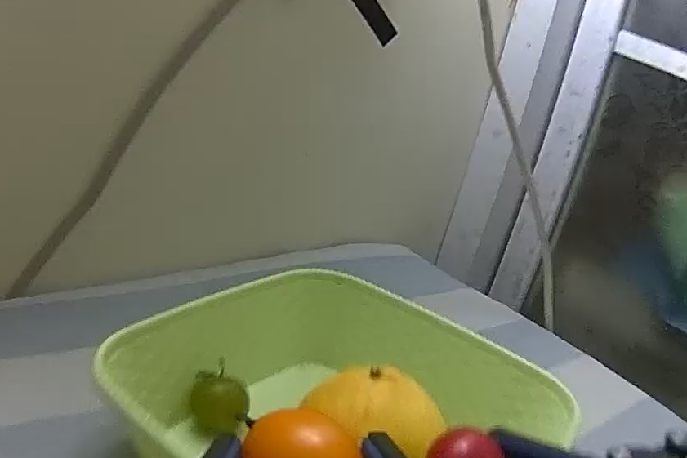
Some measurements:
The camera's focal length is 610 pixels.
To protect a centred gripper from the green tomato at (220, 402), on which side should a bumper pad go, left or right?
Left.
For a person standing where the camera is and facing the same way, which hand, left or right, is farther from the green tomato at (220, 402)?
Right.
